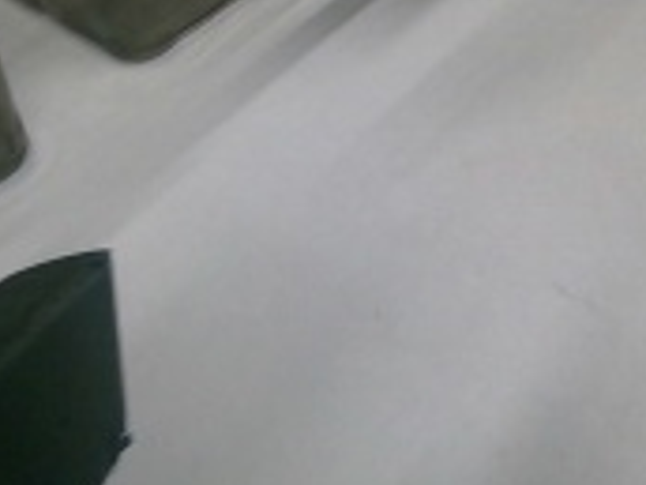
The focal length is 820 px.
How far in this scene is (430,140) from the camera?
0.695 feet

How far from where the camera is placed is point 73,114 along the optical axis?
21.8cm

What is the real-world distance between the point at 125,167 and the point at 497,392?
0.347 feet

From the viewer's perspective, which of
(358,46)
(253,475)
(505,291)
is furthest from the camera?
(358,46)

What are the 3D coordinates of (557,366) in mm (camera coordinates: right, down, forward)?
(50, 26, 170)

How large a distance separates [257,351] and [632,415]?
7.9cm

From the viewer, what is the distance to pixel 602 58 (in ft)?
0.765

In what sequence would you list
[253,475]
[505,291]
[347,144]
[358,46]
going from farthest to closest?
[358,46] > [347,144] > [505,291] > [253,475]

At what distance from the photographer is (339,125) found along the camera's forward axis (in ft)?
0.707

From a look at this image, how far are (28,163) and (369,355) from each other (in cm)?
9.9

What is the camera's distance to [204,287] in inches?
7.20

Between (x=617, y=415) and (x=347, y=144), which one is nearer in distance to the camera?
(x=617, y=415)

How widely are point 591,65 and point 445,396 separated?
119 mm

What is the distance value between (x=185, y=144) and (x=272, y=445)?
86 mm

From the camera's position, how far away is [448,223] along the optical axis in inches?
7.64

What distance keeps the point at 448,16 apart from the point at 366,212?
8.4 cm

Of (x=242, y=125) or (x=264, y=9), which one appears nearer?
(x=242, y=125)

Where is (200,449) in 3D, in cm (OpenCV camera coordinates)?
(-2.3, 4.0, 15.9)

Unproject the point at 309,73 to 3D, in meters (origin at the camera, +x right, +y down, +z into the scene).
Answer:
(-0.003, -0.047, 0.228)

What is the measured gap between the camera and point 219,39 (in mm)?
237

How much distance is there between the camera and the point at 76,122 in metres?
0.216

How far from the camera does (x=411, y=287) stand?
0.182 metres

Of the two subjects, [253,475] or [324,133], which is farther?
[324,133]
